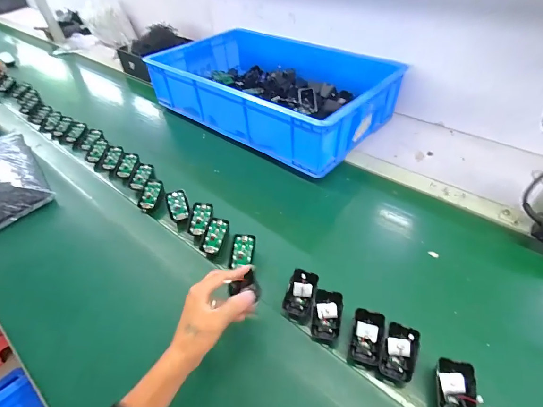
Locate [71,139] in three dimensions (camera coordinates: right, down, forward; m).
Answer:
(-0.567, -0.181, 0.880)

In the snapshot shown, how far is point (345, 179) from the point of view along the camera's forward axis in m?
0.735

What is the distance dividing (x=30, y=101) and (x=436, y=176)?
1291 mm

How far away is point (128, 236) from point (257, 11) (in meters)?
0.832

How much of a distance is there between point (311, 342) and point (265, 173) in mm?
429

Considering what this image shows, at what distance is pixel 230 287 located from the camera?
45.4cm

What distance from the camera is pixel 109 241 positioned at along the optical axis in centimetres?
63.5

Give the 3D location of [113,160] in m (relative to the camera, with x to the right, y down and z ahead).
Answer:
(-0.399, -0.108, 0.785)

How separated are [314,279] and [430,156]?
482 mm

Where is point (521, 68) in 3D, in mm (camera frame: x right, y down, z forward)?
(560, -302, 697)

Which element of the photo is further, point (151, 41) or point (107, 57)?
point (107, 57)

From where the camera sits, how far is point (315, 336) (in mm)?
465

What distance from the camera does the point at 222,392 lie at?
1.480 ft

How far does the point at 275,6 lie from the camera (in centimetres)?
99.8

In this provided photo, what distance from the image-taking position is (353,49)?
978mm

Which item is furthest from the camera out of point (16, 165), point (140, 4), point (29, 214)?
point (140, 4)

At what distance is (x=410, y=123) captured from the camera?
2.861 ft

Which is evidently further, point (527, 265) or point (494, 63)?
point (494, 63)

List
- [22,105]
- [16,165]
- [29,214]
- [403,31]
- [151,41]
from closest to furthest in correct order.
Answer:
1. [29,214]
2. [16,165]
3. [403,31]
4. [22,105]
5. [151,41]

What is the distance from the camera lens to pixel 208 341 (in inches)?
14.63

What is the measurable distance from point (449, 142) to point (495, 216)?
0.276 m

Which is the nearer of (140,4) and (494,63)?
(494,63)

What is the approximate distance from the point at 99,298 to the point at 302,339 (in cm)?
36.7
